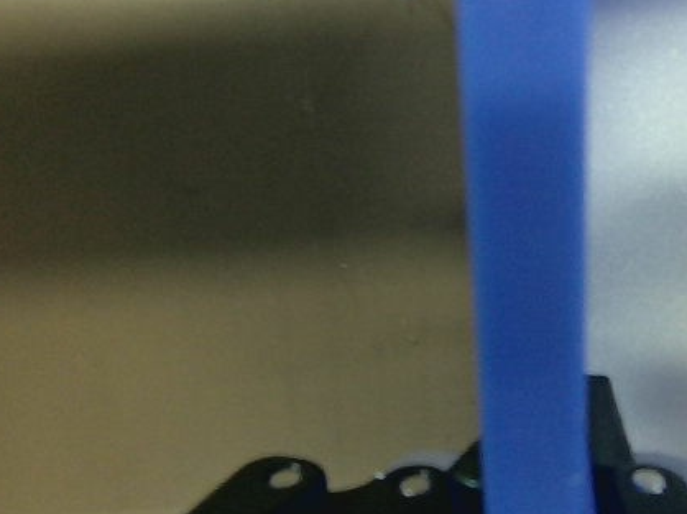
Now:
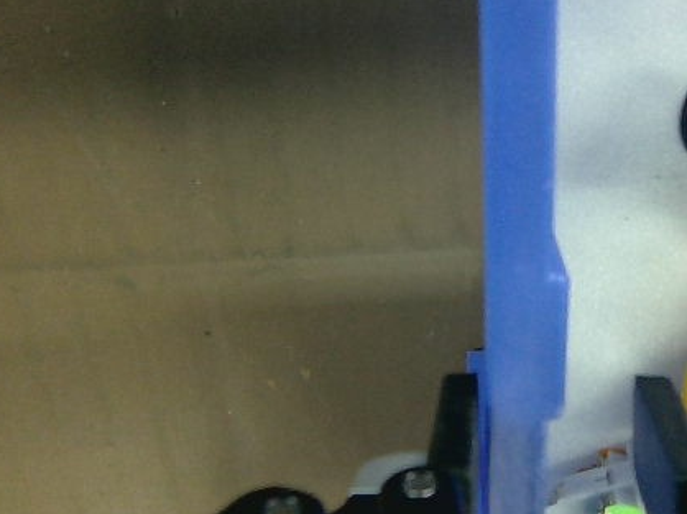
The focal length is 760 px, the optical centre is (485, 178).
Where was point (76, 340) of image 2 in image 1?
out of view
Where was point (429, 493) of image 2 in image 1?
on the gripper
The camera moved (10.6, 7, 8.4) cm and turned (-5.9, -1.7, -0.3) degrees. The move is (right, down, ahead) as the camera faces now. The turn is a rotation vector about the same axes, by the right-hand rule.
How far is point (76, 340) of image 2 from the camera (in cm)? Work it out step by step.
Same point in image 1: out of view, so can't triangulate
Estimated depth ≈ 27.8 cm
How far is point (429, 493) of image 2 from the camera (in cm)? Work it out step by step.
Same point in image 1: it moves with the camera, so can't triangulate
Estimated depth ≈ 10.9 cm
